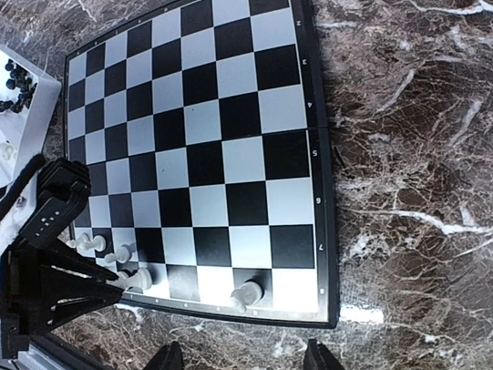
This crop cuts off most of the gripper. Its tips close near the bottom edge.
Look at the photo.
Left or right: where is the white pawn @ (121, 255) relative to the jaws?
Answer: That's left.
How much more forward travel do the fingers need to be level with the white pawn @ (121, 255)? In cm, please.
Answer: It's 15.9 centimeters.
